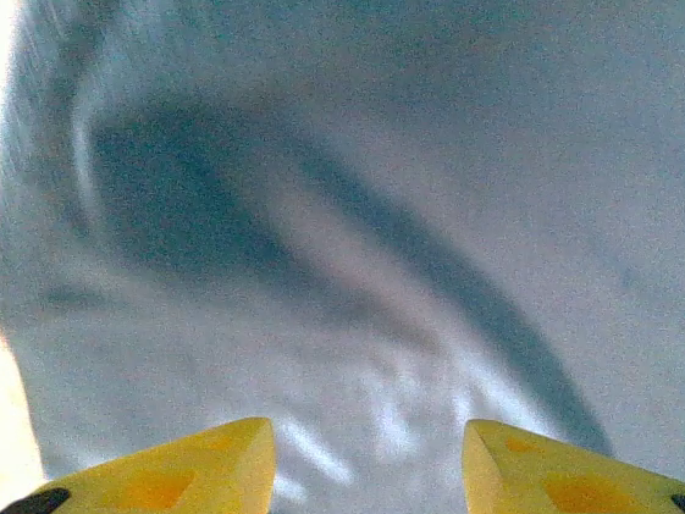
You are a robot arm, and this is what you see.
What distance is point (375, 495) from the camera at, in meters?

0.188 meters

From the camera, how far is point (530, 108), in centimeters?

12.4 centimeters

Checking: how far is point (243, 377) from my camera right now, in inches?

5.6 inches

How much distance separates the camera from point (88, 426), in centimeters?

13.7 centimeters

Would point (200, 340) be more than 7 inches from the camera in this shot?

nope

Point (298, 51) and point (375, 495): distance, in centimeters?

16.5 centimeters

